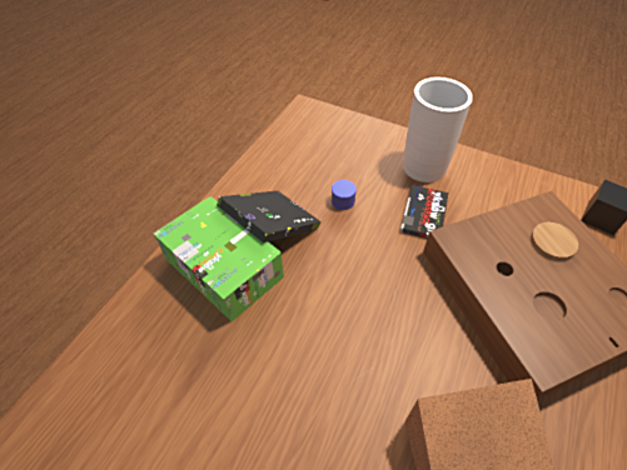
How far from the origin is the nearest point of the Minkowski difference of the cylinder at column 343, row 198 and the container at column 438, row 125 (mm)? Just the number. 93
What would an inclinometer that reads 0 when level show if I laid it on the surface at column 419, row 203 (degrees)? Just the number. 0
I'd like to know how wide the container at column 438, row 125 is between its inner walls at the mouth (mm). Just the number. 64
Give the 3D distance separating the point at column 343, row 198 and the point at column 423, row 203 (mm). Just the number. 111
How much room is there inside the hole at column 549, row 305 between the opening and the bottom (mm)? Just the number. 7
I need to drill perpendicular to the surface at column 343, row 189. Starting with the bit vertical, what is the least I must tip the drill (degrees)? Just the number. 1
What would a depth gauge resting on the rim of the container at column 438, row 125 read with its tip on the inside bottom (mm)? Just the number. 121
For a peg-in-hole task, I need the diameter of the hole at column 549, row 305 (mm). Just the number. 35
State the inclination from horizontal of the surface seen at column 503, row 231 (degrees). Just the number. 0
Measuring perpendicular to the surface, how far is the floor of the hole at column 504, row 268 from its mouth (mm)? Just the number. 17
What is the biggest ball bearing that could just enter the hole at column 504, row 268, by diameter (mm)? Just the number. 20
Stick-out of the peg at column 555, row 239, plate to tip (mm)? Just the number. 8
